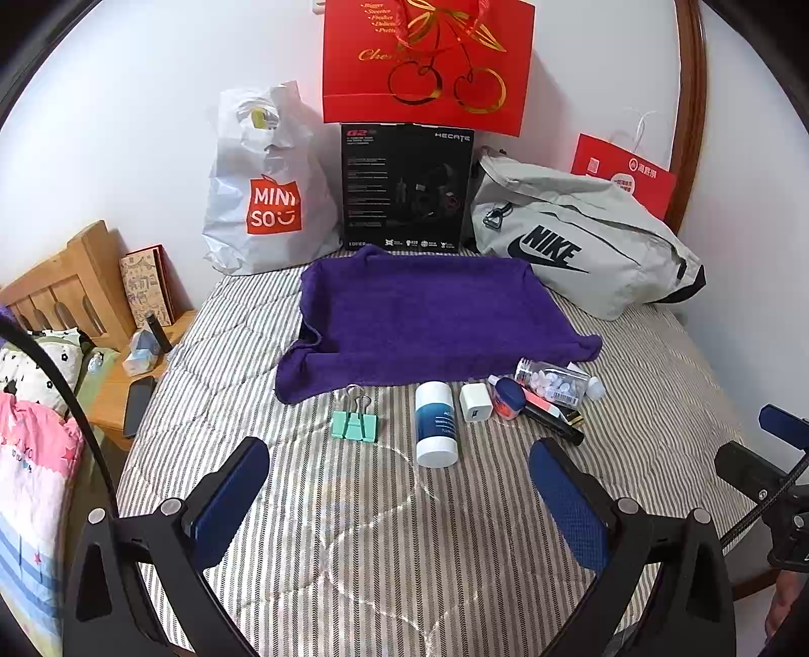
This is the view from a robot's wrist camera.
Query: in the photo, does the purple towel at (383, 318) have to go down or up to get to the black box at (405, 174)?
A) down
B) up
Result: B)
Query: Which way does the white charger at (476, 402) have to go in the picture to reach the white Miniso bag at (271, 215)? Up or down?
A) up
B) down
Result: A)
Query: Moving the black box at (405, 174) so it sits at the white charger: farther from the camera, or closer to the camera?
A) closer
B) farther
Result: A)
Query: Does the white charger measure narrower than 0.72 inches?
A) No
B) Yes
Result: A)
